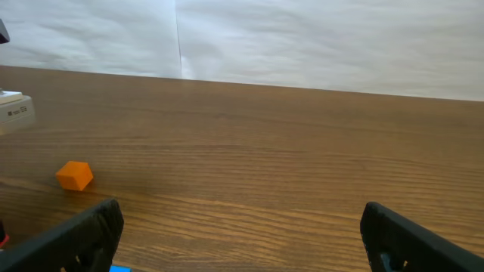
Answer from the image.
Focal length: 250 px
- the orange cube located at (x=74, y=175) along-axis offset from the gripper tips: 17.4 centimeters
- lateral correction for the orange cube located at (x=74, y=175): Left
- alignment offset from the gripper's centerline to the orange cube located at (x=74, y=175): 21.4 centimeters left / 11.5 centimeters down
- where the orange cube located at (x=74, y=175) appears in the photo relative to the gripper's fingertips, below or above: Above
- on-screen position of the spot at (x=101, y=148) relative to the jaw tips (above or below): Above
